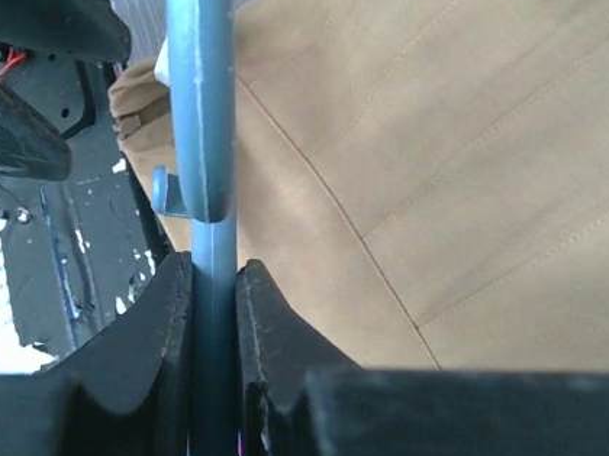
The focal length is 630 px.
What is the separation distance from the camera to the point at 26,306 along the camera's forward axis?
0.34 metres

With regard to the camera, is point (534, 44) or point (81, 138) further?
point (81, 138)

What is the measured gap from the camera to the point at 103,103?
337 mm

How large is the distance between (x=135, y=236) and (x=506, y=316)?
0.18 m

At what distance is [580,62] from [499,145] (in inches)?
1.45

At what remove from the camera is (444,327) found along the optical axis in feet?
0.75

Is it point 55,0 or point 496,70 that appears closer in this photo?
point 55,0

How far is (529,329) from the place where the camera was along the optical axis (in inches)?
8.42

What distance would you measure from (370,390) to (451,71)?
0.21 m

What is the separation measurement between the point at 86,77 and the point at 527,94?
9.27 inches

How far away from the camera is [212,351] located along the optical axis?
0.370ft

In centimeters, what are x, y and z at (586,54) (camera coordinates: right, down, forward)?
(9.3, -5.8, 21.7)

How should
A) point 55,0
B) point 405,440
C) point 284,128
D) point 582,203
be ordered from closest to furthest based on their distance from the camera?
point 405,440 < point 55,0 < point 582,203 < point 284,128

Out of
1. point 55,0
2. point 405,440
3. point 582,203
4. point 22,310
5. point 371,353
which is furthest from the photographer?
point 22,310

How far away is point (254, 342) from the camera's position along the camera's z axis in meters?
0.09

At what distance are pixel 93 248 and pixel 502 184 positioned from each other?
0.21 meters

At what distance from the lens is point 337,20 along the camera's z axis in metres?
0.26

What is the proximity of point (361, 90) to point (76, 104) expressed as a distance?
0.565 feet

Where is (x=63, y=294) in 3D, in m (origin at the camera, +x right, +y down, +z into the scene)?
(-0.131, 0.036, 0.328)

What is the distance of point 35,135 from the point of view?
155 millimetres

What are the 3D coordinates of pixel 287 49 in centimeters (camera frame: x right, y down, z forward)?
(-0.8, -7.8, 27.3)

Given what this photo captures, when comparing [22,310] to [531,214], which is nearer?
[531,214]

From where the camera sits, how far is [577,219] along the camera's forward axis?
21.1 cm
